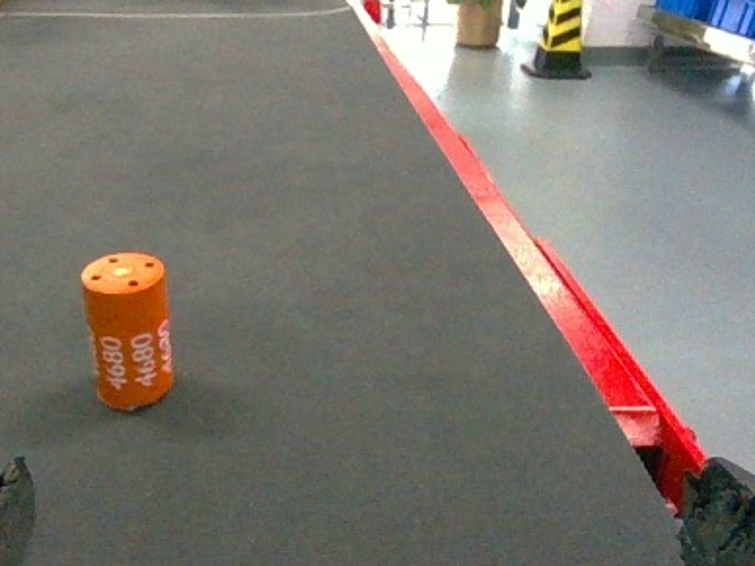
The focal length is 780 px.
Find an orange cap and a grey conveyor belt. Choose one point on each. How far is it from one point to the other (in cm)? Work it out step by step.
Orange cap: pixel (125, 283), depth ≈ 40.8 cm
Grey conveyor belt: pixel (386, 508), depth ≈ 37.7 cm
Difference across the image ≈ 17.1 cm
Depth difference = 40.8 - 37.7 = 3.1 cm
Distance = √(difference across the image² + depth difference²) = √(17.1² + 3.1²) = 17.4 cm
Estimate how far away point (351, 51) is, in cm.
123.3
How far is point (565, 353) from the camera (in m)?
0.495
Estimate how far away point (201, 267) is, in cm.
59.6
